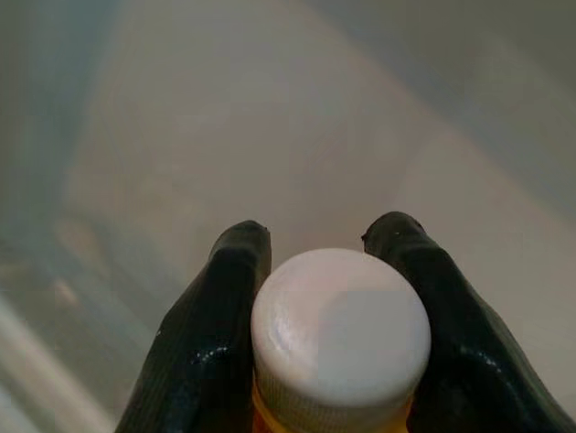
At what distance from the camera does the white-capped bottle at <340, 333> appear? approx. 5.8 cm
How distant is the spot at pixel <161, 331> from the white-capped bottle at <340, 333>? approx. 3.0 cm
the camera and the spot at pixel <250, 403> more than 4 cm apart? yes
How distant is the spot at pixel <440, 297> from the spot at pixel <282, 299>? approx. 2.7 cm
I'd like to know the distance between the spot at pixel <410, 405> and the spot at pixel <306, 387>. approx. 2.3 cm
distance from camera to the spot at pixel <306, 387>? approx. 5.5 cm
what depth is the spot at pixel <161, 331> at approx. 6.3 cm
